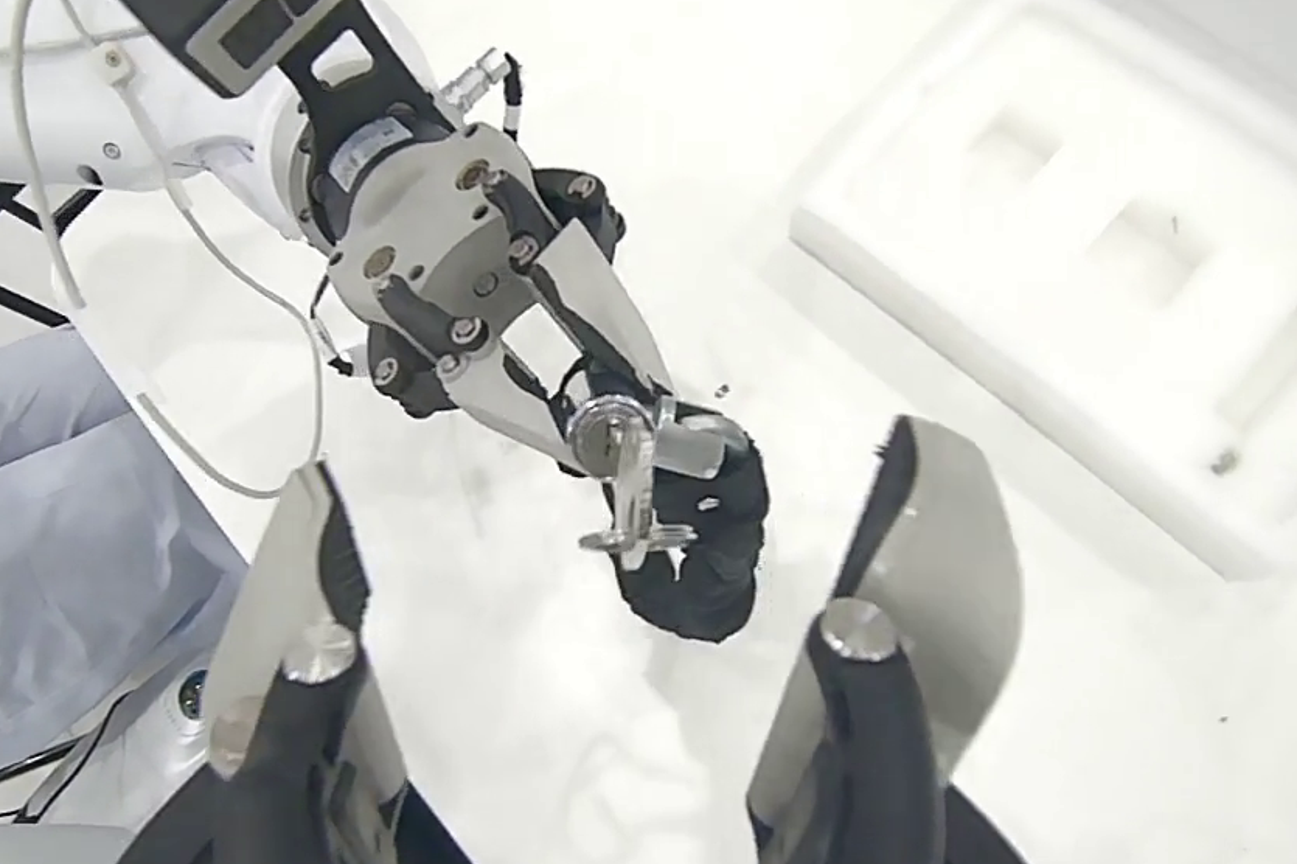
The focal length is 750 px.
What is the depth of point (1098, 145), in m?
0.40
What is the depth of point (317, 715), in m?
0.08
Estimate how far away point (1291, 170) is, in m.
0.37
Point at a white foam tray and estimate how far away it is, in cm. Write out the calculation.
Location: (1230, 320)
Edge pixels: (1026, 417), (1266, 106)
Apparent size = √((1266 − 1026)² + (417 − 106)²) = 393 px
True size ≈ 21.0 cm
Depth = focal length × true size ÷ apparent size = 750 × 21.0 ÷ 393 = 40.1 cm
